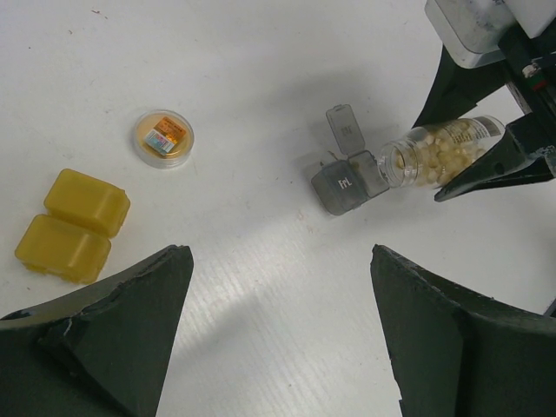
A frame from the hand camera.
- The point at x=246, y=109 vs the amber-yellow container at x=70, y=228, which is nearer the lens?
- It's the amber-yellow container at x=70, y=228.
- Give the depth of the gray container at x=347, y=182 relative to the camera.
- It's roughly 26.4 centimeters from the lens.
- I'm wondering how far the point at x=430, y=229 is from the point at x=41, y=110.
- ~32.0 centimeters
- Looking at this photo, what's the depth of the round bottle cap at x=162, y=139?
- Close to 22.7 centimeters.
